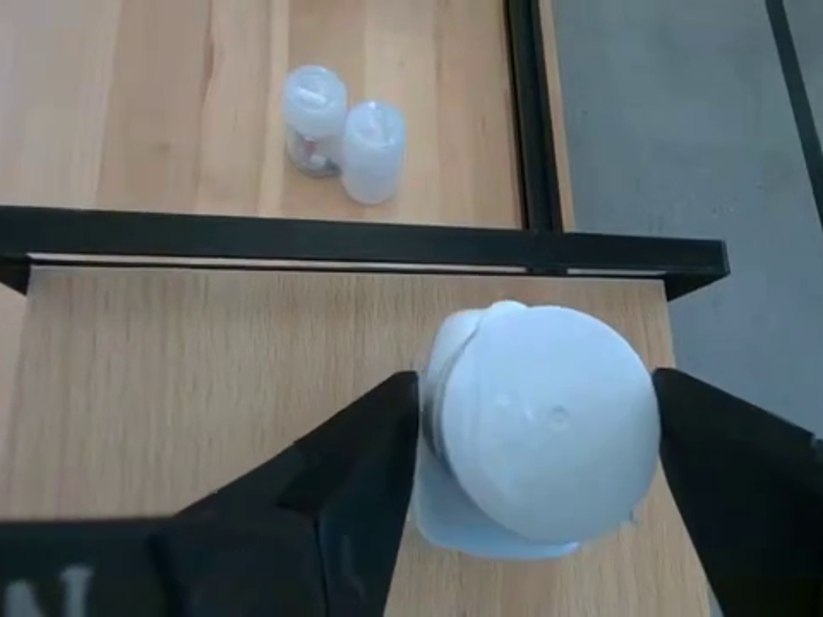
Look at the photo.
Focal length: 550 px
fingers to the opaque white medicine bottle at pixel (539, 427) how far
2cm
